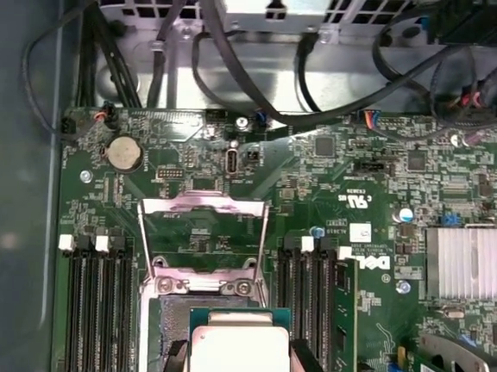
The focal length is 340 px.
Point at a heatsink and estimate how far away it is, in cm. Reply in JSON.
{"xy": [462, 263], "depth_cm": 19.7}
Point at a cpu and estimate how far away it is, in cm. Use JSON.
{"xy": [238, 355], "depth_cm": 14.7}
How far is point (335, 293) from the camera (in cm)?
20.1
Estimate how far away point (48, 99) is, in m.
0.20
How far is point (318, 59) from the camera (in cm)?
23.1
